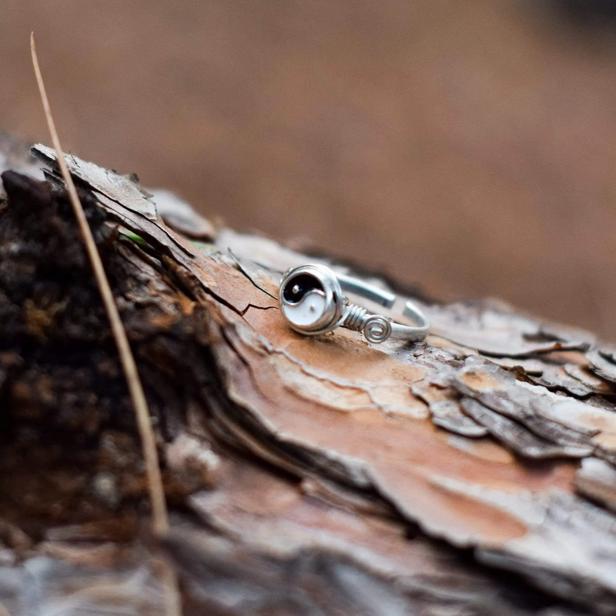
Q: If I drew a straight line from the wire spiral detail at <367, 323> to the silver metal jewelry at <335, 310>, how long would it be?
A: The distance is about 0.5 centimetres.
